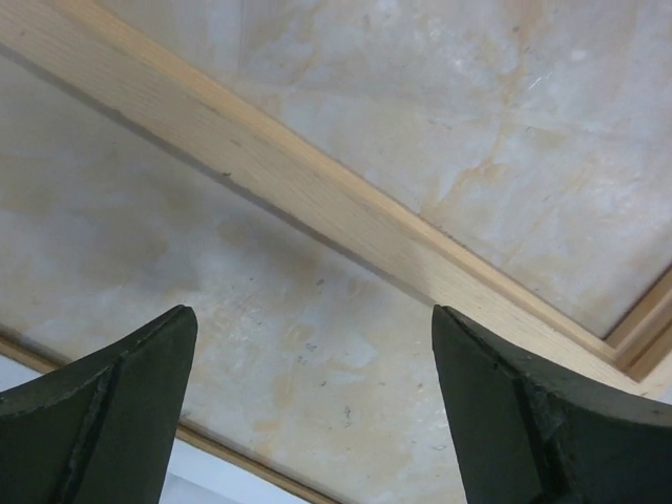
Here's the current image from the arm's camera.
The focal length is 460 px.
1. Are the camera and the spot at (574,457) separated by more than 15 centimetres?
no
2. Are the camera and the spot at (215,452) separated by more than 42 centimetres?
no
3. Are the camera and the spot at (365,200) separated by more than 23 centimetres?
no
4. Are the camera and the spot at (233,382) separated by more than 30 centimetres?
no
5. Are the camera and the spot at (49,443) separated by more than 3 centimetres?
yes
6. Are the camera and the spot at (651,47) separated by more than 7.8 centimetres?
yes
